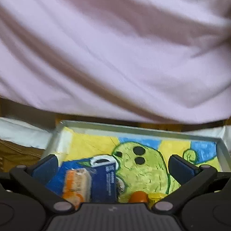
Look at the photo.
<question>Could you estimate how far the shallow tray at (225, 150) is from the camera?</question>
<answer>313 mm</answer>
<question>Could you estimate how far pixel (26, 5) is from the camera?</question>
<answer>227 mm</answer>
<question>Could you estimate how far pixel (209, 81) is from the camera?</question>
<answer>364 mm</answer>
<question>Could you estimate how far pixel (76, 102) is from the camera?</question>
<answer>320 mm</answer>
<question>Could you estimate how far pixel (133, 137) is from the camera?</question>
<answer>356 mm</answer>
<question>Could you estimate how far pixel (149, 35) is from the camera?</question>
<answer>329 mm</answer>
